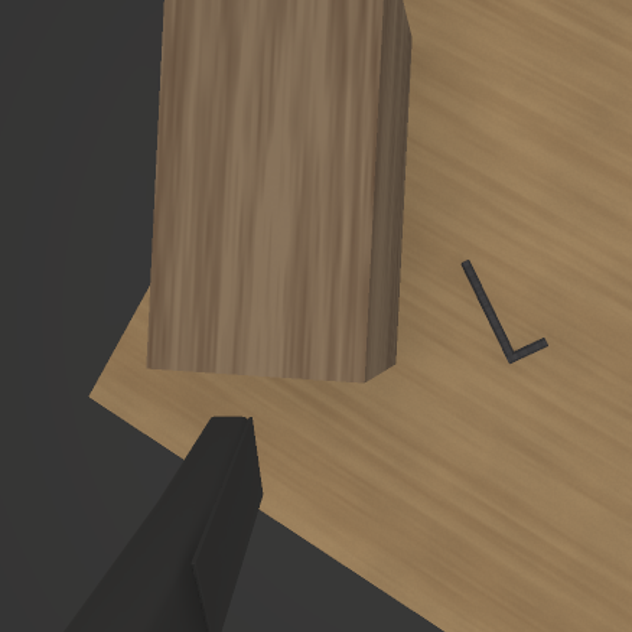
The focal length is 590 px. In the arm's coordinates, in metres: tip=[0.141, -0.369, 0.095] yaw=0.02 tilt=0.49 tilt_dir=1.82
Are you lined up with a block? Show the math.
Block: at (280, 170)
Where the gripper would land: (469, 393)
Error right in the picture ≈ -0.048 m
Error up in the picture ≈ 0.063 m
Picture right, in the arm's axes = (cos(yaw), sin(yaw)) = (cos(0.02), sin(0.02)) = (1.000, 0.020)
Picture up, in the arm's axes = (-sin(yaw), cos(yaw)) = (-0.020, 1.000)
Move = error right × picture right + error up × picture up = -0.048 × (1.000, 0.020) + 0.063 × (-0.020, 1.000) = (-0.049, 0.062) m
Goal = tip + move = (0.141, -0.369) + (-0.049, 0.062) = (0.092, -0.307) m
Distance to move = √((-0.049)² + 0.062²) = 0.079 m
Lined up (within 0.02 m)? 0.079 ≥ 0.02, so no
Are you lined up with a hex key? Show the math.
Hex key: at (495, 321)
Where the gripper would land: (469, 393)
Error right in the picture ≈ 0.008 m
Error up in the picture ≈ 0.025 m
Picture right, in the arm's axes = (cos(yaw), sin(yaw)) = (cos(0.02), sin(0.02)) = (1.000, 0.020)
Picture up, in the arm's axes = (-sin(yaw), cos(yaw)) = (-0.020, 1.000)
Move = error right × picture right + error up × picture up = 0.008 × (1.000, 0.020) + 0.025 × (-0.020, 1.000) = (0.007, 0.025) m
Goal = tip + move = (0.141, -0.369) + (0.007, 0.025) = (0.148, -0.344) m
Distance to move = √(0.007² + 0.025²) = 0.026 m
Lined up (within 0.02 m)? 0.026 ≥ 0.02, so no
